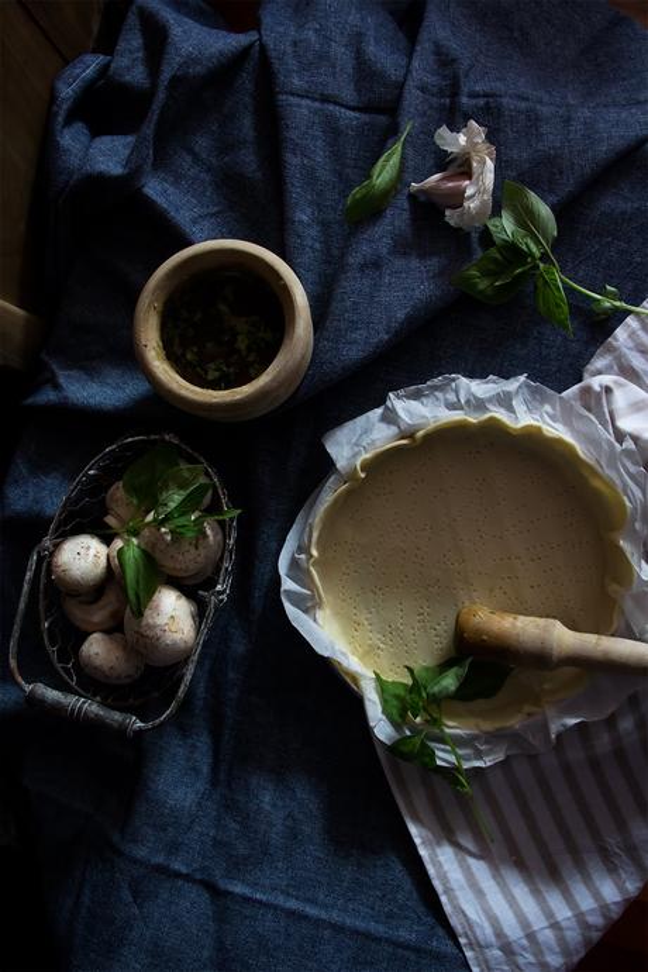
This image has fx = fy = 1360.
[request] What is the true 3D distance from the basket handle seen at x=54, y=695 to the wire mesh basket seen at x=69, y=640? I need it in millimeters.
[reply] ~103 mm
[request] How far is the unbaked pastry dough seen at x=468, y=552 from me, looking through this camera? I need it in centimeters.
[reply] It's 107.7 cm away.
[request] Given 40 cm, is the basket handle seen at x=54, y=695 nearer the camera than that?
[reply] no
